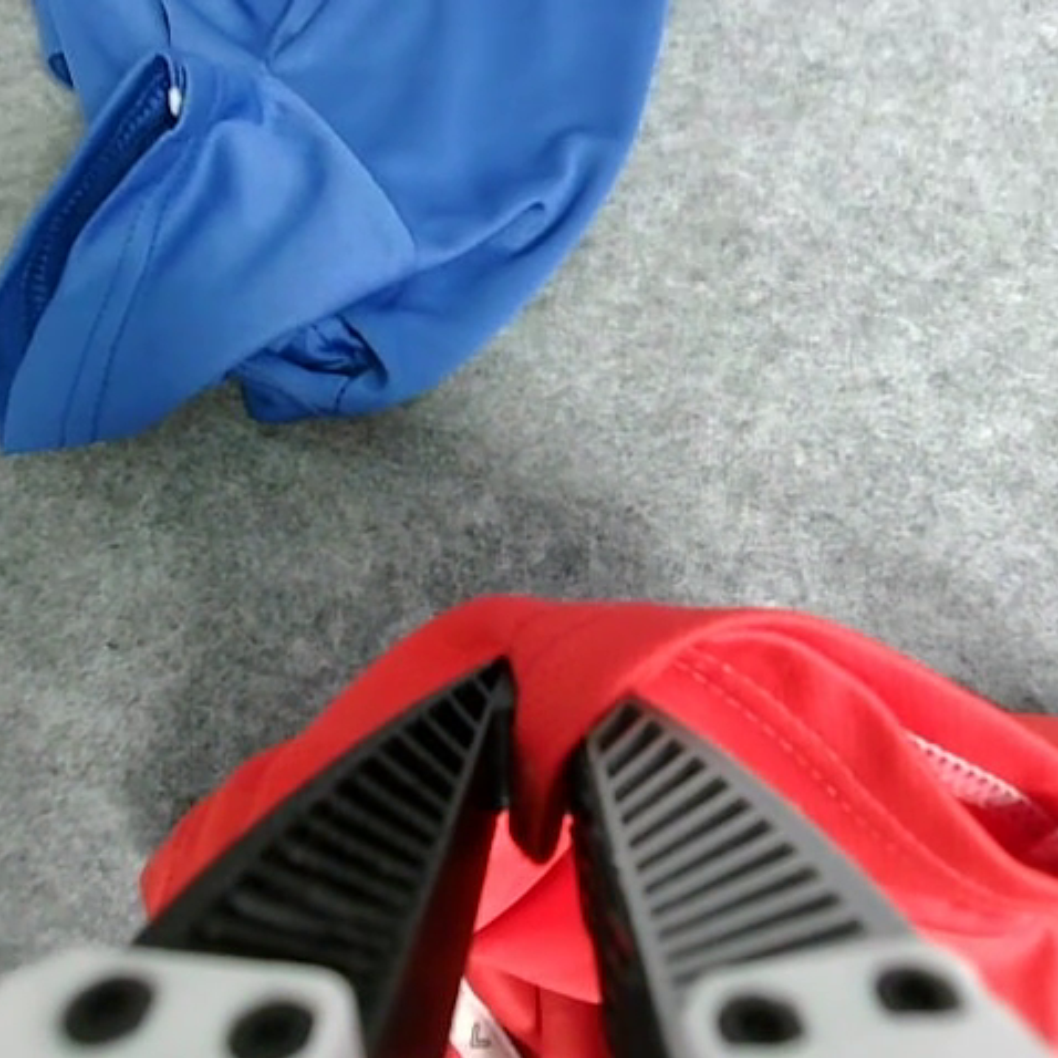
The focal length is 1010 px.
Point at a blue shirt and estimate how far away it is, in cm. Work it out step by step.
Position in the image: (361, 178)
Opposite edges: (25, 226), (587, 226)
Span in the image = 587 − 25 = 562 px
Actual span ≈ 13.1 cm
Distance from the camera = focal length × actual span / span in the image = 1010 × 13.1 / 562 = 23.5 cm
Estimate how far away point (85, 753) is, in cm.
21.8
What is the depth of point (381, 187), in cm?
25.2
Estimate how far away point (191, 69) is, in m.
0.23
